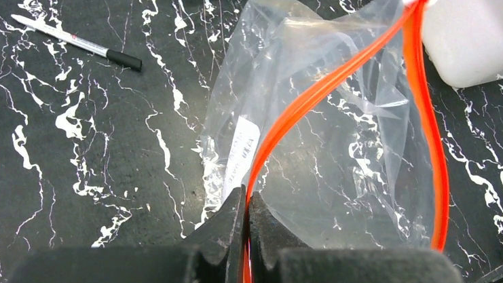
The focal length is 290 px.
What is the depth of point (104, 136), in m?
0.33
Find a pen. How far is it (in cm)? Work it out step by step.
Location: (77, 41)
Opposite edges: (13, 18), (142, 67)
Span in the image = √((142 − 13)² + (67 − 18)²) = 138 px
True span ≈ 16.5 cm
Depth = focal length × true span ÷ span in the image = 290 × 16.5 ÷ 138 = 34.7 cm
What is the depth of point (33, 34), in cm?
35.0
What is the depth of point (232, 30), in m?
0.39
